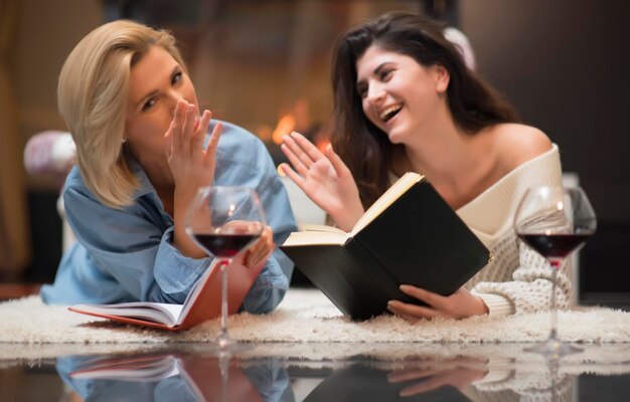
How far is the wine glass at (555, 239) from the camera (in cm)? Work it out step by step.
Edges: (558, 188), (546, 355)
Actual span ≈ 21.0 cm
Apparent span = √((558 − 546)² + (355 − 188)²) = 167 px
Focal length ≈ 1950 px
Distance from the camera = focal length × actual span ÷ apparent span = 1950 × 21.0 ÷ 167 = 245.2 cm
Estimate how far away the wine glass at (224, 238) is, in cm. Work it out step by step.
Edges: (261, 204), (218, 342)
Actual span ≈ 18.1 cm
Apparent span = √((261 − 218)² + (342 − 204)²) = 145 px
Distance from the camera = focal length × actual span ÷ apparent span = 1950 × 18.1 ÷ 145 = 243.4 cm
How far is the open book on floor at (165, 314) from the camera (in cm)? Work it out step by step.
Edges: (68, 309), (263, 266)
Actual span ≈ 27.4 cm
Apparent span = √((263 − 68)² + (309 − 266)²) = 200 px
Distance from the camera = focal length × actual span ÷ apparent span = 1950 × 27.4 ÷ 200 = 267.1 cm
